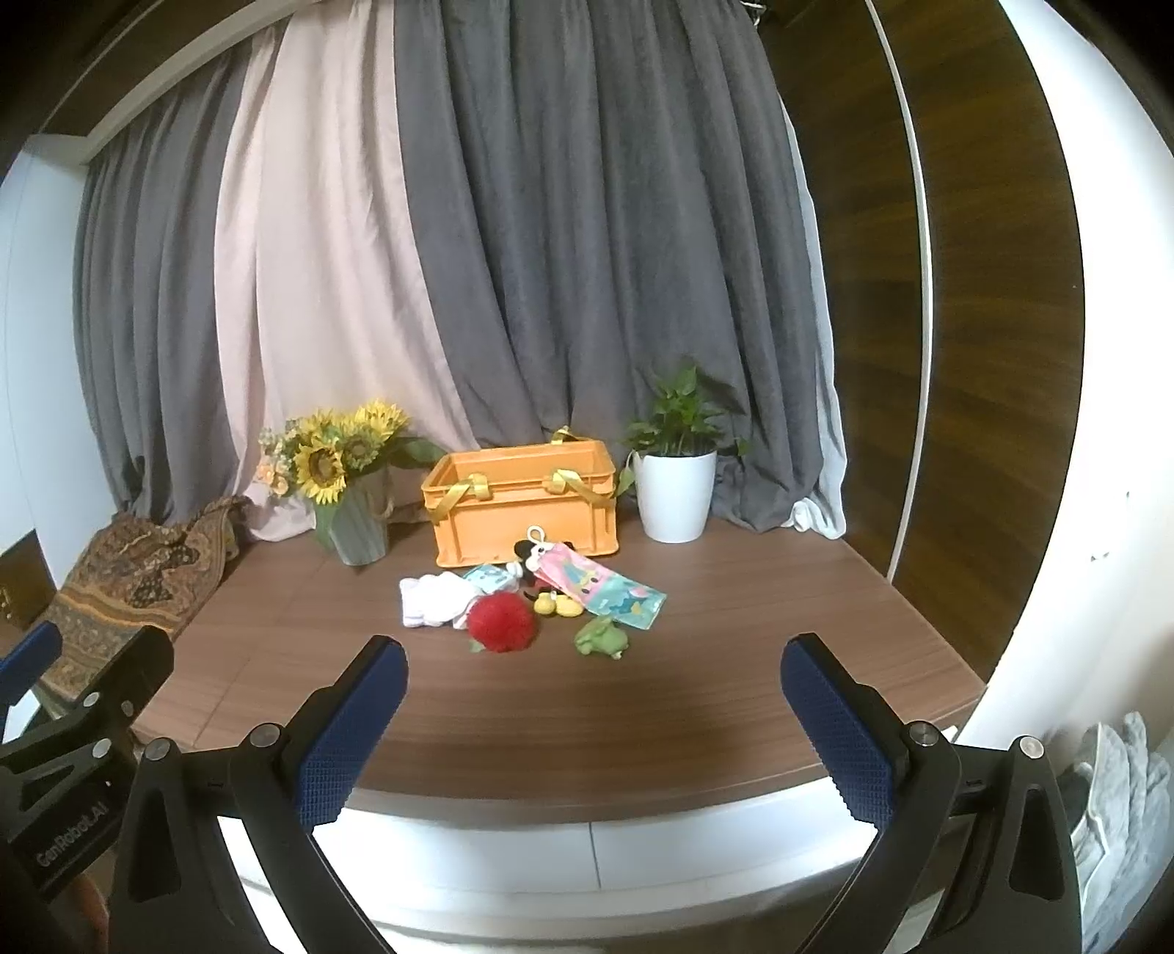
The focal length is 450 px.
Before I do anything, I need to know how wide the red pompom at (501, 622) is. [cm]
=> It measures about 8 centimeters.
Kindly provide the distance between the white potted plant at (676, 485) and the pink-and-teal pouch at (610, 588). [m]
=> I get 0.20 meters.
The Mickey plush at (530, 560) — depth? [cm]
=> Roughly 64 centimeters.
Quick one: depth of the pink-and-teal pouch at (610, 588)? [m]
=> It's 0.60 meters away.
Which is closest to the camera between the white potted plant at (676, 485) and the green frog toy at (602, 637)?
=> The green frog toy is closer.
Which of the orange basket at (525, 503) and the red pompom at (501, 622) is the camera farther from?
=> The orange basket is the more distant one.
